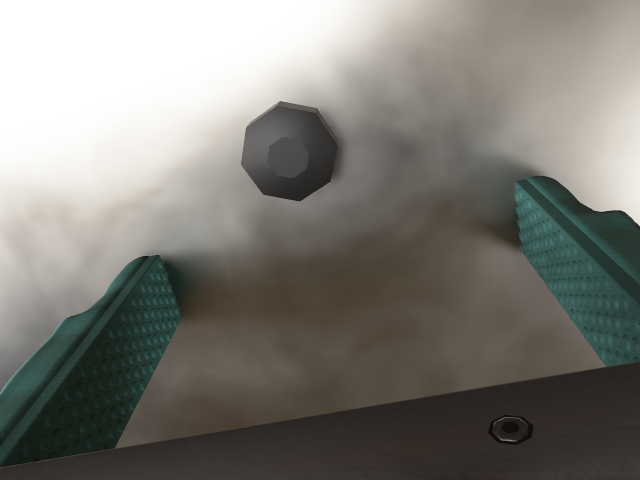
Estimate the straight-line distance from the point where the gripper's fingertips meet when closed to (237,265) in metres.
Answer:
0.033

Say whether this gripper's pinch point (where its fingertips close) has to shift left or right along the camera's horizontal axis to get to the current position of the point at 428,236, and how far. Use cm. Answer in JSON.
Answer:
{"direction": "right", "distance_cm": 2.8}

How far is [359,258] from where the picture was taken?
18.6cm

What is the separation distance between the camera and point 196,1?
6.27 inches

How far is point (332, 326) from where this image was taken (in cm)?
19.6

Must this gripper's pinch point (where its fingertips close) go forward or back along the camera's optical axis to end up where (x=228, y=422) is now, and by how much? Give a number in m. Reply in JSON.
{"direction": "forward", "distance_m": 0.026}

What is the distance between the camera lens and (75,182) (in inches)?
7.08

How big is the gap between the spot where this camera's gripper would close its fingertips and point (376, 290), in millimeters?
18

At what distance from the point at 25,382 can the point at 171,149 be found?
0.255 ft

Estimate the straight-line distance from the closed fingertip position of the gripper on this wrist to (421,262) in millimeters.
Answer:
26

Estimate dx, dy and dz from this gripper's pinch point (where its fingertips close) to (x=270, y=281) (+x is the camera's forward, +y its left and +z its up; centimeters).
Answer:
(0.5, 2.2, -0.9)

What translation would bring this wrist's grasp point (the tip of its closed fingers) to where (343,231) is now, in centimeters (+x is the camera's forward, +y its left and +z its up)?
(-0.3, -0.1, 0.7)

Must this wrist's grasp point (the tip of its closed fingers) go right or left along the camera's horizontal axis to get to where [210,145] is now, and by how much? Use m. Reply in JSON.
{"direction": "left", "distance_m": 0.038}

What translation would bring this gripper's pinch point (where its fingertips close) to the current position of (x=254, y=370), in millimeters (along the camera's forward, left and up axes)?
(18, 28, -41)

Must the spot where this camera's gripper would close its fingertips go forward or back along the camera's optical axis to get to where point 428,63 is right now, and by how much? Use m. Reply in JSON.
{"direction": "back", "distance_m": 0.022}

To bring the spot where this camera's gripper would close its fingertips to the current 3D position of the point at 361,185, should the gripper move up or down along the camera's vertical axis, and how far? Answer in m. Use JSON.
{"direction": "up", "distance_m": 0.021}

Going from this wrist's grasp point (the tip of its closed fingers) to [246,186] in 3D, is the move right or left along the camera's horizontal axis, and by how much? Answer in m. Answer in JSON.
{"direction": "left", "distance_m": 0.028}

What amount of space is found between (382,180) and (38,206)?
4.18 inches

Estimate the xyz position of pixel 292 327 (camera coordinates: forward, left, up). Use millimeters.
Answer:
(196, 9, -29)

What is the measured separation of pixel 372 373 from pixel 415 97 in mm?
93
